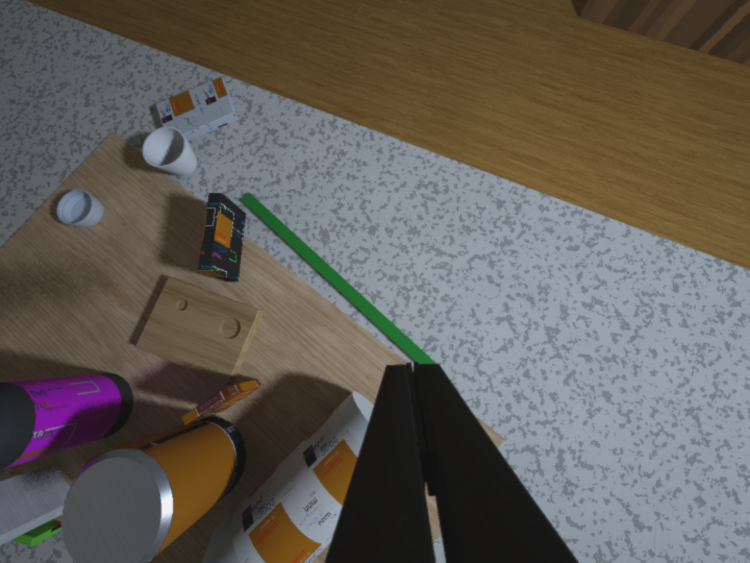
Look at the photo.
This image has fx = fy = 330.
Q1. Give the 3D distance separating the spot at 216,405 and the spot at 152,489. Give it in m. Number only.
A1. 0.07

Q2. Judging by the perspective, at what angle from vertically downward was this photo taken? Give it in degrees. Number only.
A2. 12

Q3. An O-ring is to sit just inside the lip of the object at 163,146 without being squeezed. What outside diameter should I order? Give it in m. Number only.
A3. 0.04

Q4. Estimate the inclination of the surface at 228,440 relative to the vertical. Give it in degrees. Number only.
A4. 0

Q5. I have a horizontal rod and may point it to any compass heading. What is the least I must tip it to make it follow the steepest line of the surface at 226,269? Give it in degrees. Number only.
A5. 90

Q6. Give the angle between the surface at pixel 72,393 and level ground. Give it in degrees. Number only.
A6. 90

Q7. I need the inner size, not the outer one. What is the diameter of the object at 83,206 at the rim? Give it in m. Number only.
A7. 0.04

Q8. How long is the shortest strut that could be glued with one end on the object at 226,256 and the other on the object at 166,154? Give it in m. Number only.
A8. 0.07

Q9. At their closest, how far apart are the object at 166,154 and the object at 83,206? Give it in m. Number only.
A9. 0.08

